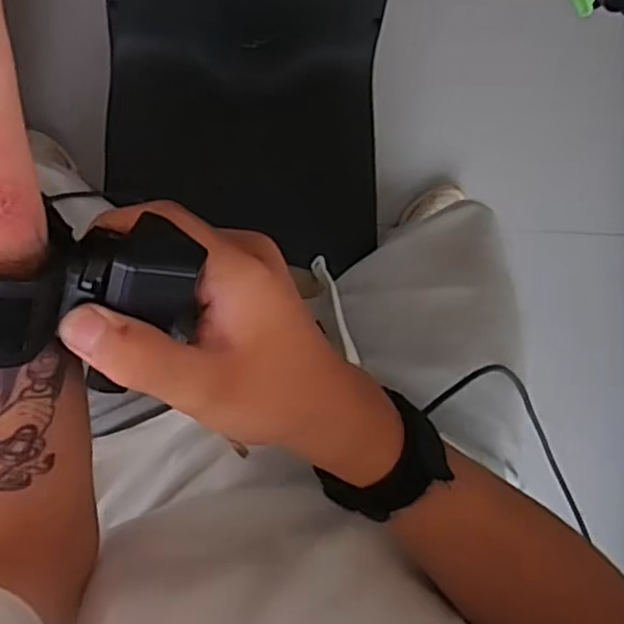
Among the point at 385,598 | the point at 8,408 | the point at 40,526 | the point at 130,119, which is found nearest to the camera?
the point at 8,408

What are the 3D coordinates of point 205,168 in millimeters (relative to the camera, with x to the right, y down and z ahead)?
(-152, -205, 983)

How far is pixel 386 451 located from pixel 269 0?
77.0cm

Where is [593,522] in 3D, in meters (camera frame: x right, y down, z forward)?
(0.615, 0.458, 1.578)

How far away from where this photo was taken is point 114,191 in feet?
3.227

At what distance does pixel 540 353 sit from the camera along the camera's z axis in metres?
1.718

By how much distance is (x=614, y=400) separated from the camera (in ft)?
5.113

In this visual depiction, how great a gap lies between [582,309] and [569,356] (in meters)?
0.116

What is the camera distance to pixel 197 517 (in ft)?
1.269

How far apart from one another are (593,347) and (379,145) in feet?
2.198

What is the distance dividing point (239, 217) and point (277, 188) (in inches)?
2.77

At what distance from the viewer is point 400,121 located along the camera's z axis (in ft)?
4.802

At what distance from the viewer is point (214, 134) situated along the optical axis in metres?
0.973

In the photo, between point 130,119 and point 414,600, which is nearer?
point 414,600

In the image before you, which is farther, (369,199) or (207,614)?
(369,199)

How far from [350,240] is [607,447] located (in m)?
0.888

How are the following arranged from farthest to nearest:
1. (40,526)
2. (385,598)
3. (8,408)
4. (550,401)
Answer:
(550,401), (385,598), (40,526), (8,408)

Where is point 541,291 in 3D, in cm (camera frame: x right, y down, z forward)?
(55.5, -5.1, 170.2)

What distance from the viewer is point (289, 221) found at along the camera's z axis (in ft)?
3.382

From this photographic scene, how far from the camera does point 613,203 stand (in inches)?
60.11

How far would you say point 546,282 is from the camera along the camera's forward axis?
1.692 meters

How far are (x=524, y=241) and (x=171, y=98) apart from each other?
3.471 ft

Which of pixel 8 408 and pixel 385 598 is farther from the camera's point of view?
pixel 385 598
